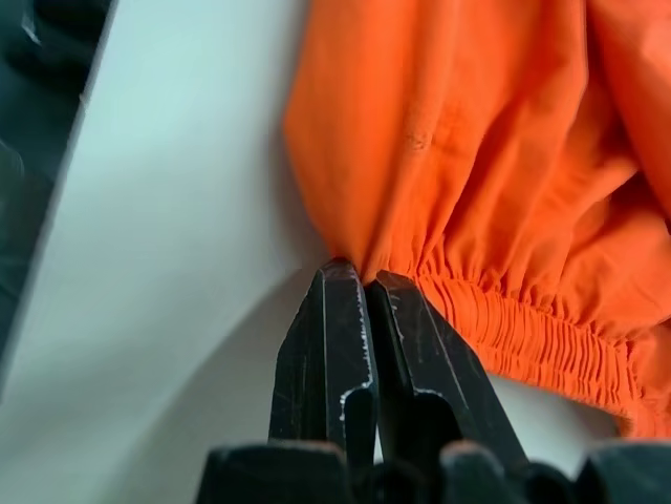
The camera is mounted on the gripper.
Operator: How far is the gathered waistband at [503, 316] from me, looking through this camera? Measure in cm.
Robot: 11.0 cm.
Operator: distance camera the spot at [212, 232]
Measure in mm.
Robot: 99 mm.
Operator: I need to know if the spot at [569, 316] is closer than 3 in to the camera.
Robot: No.
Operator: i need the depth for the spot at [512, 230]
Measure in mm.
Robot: 110 mm.
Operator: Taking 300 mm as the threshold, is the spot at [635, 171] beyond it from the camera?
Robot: No.
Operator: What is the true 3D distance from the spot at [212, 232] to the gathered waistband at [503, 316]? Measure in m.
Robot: 0.078 m.
